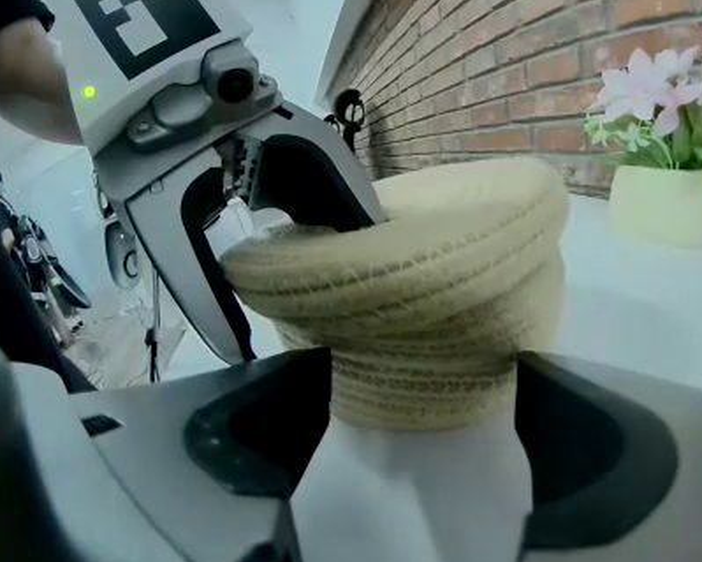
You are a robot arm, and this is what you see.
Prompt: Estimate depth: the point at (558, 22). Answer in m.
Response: The camera is 0.202 m from the point at (558, 22).

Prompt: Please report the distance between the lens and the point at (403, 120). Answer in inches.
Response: Maybe 35.2 in.

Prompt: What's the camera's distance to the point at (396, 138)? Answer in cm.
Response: That's 102.3 cm.

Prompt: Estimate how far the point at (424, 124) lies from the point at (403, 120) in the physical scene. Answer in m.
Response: Roughly 0.183 m in a straight line.

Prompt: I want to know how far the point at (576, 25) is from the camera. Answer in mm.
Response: 181 mm, roughly.

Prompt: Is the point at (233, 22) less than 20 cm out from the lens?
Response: yes

